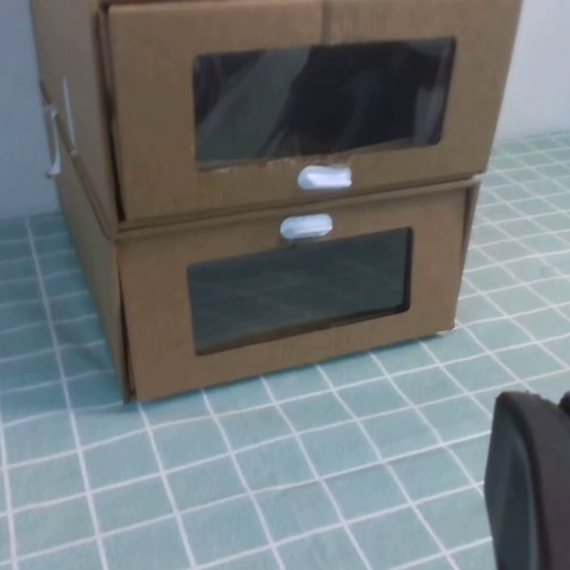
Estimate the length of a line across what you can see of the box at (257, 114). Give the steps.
Actual span ≈ 31.8 cm
Opposite edges: (58, 114), (496, 114)
Apparent span = 496 - 58 = 438 px
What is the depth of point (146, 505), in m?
0.444
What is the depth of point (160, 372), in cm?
50.2
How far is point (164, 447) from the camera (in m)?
0.483
